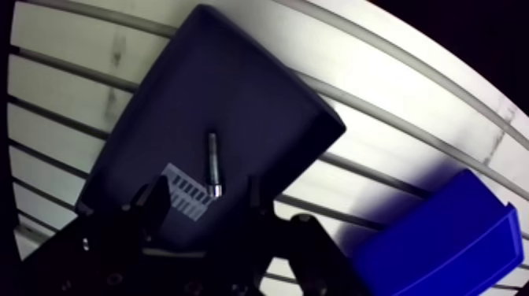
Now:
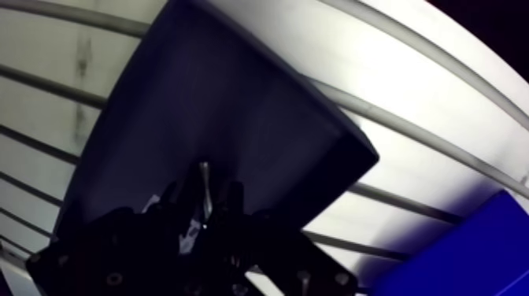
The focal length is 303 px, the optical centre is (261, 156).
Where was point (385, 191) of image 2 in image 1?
[360, 166]
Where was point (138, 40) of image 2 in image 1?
[166, 40]
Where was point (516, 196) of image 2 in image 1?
[480, 175]
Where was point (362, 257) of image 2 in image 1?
[343, 225]
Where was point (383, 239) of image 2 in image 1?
[361, 209]
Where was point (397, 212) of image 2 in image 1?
[372, 185]
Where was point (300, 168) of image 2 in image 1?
[288, 141]
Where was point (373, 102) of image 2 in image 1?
[345, 90]
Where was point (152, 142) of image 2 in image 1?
[172, 119]
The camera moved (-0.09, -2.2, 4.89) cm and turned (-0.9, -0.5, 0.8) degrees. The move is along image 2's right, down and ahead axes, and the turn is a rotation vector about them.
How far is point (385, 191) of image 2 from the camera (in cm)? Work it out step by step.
Same point in image 1: (360, 166)
Lens distortion: too large to triangulate
Depth by eye: about 20.2 cm
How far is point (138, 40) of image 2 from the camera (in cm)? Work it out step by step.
Same point in image 1: (166, 40)
Lens distortion: too large to triangulate
Depth by eye: about 14.7 cm
